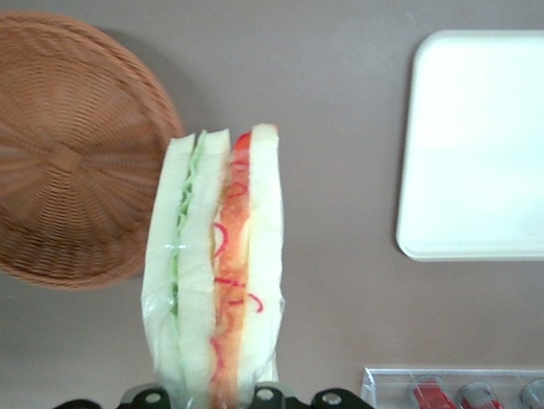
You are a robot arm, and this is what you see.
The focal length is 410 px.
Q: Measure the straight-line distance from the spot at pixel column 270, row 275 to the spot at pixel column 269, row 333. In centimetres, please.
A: The estimated distance from the spot at pixel column 269, row 333 to the spot at pixel column 270, row 275 is 1.9 centimetres.
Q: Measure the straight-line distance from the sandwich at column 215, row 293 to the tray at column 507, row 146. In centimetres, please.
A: The estimated distance from the tray at column 507, row 146 to the sandwich at column 215, row 293 is 47.8 centimetres.
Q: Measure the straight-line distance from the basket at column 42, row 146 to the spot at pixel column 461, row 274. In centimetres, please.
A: The estimated distance from the spot at pixel column 461, row 274 to the basket at column 42, row 146 is 54.5 centimetres.
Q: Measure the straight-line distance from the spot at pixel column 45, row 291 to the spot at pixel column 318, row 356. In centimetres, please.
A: The estimated distance from the spot at pixel column 318, row 356 to the spot at pixel column 45, row 291 is 38.3 centimetres.
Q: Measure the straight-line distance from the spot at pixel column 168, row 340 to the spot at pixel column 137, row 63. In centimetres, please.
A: The estimated distance from the spot at pixel column 137, row 63 to the spot at pixel column 168, row 340 is 34.0 centimetres.
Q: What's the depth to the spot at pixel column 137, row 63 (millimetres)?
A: In camera coordinates, the spot at pixel column 137, row 63 has a depth of 396 millimetres.
